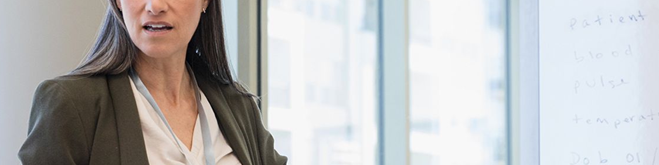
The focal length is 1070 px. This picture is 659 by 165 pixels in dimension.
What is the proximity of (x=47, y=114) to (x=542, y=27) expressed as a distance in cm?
131

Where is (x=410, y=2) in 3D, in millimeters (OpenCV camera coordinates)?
(269, -268, 3637)

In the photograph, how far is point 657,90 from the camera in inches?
91.8

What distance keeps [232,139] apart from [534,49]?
943 mm

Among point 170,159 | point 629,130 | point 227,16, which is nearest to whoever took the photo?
point 170,159

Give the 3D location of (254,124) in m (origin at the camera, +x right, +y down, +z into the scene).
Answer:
(-0.14, 0.08, 2.02)

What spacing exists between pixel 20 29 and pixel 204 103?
83 centimetres

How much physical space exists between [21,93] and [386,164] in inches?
58.2

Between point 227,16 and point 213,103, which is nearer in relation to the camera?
point 213,103

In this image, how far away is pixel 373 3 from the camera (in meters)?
3.72

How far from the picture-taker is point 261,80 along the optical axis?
3.48 meters

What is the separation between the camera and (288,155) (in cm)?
360

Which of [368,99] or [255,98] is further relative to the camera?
[368,99]

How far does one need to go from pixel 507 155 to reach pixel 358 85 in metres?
0.58

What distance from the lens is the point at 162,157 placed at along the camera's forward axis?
5.73 ft

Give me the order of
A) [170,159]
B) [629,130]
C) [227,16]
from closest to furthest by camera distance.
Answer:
[170,159], [629,130], [227,16]

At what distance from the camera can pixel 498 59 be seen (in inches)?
136

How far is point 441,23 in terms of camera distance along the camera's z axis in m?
3.59

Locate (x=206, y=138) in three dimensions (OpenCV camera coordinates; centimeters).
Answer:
(-21, 10, 183)

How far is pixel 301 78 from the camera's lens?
11.9ft

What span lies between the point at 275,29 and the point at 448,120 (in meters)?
0.65

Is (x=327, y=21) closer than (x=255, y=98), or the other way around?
(x=255, y=98)

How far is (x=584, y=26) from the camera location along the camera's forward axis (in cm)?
246
